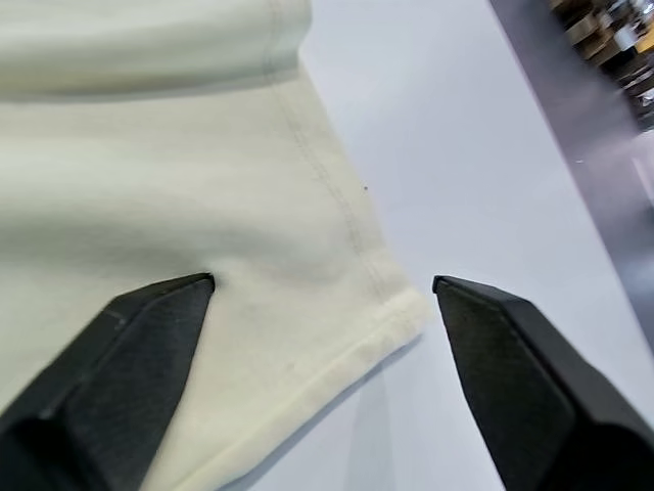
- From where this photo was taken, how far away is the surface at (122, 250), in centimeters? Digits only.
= 8.7
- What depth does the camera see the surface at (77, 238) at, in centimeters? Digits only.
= 8.3
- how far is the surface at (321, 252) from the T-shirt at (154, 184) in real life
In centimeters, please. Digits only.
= 5.8
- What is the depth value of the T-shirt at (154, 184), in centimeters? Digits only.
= 9.6
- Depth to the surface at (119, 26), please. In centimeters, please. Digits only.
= 10.6
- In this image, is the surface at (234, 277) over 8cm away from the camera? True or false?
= true
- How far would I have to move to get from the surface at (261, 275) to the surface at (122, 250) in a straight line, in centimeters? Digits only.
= 4.0
